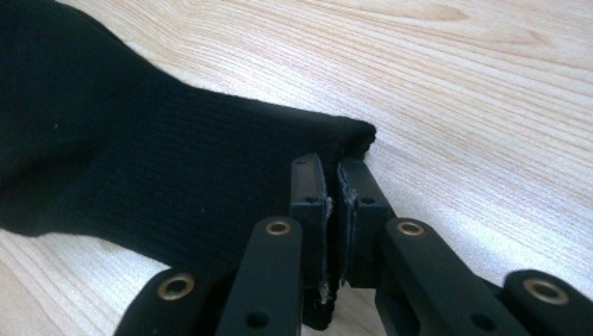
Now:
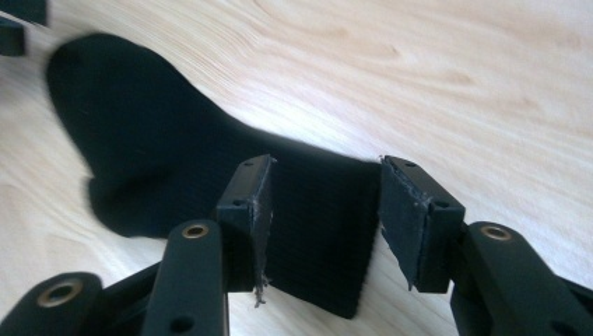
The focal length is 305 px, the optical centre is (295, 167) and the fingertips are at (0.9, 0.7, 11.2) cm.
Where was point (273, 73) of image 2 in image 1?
[221, 23]
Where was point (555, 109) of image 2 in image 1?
[572, 42]
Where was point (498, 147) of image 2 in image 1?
[499, 95]
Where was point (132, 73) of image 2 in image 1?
[47, 32]
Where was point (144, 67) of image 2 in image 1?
[64, 26]
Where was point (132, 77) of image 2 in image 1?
[47, 37]
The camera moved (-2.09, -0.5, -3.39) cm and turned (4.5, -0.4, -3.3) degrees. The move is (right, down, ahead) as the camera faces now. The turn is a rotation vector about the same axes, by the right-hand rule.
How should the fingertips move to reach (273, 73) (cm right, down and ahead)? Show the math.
Same point in image 1: (221, 23)
Lens distortion: small
Corrected for the turn = (221, 23) rotated by (-4.5, 0.4, 3.3) degrees = (233, 48)
Disparity in x = 233 − 273 = -40 px
Pixels from centre = 233 − 295 = -62 px
Depth = (focal length × move right − pixels from centre × move ahead) / disparity = (305 × (-2.09) − (-62) × (-3.39)) / (-40) = (-637.45 − 210.18) / (-40) = -847.63 / (-40) = 21.2 cm
Right of the camera = (x − centre x) × depth / focal length = (273 − 295) × 21.2 / 305 = -1.5 cm
Down from the camera = (y − centre y) × depth / focal length = (73 − 167) × 21.2 / 305 = -6.5 cm
Offset = (right, down, depth) − fingertips = (-1.5, -6.5, 21.2) − (0.9, 0.7, 11.2) = (-2.4, -7.2, 10.0) cm
Between the fingers? no
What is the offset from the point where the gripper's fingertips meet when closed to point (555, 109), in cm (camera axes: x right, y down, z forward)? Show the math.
Same point in image 1: (572, 42)
Lens distortion: small
Corrected for the turn = (572, 42) rotated by (-4.5, 0.4, 3.3) degrees = (574, 84)
Disparity in y = 84 − 109 = -25 px
Pixels from centre = 84 − 167 = -83 px
Depth = (focal length × move down − pixels from centre × move ahead) / disparity = (305 × (-0.5) − (-83) × (-3.39)) / (-25) = (-152.5 − 281.37) / (-25) = -433.87 / (-25) = 17.4 cm
Right of the camera ≈ 15.0 cm
Down from the camera ≈ -3.3 cm
Offset = (right, down, depth) − fingertips = (15.0, -3.3, 17.4) − (0.9, 0.7, 11.2) = (14.1, -4.0, 6.2) cm
Between the fingers? no
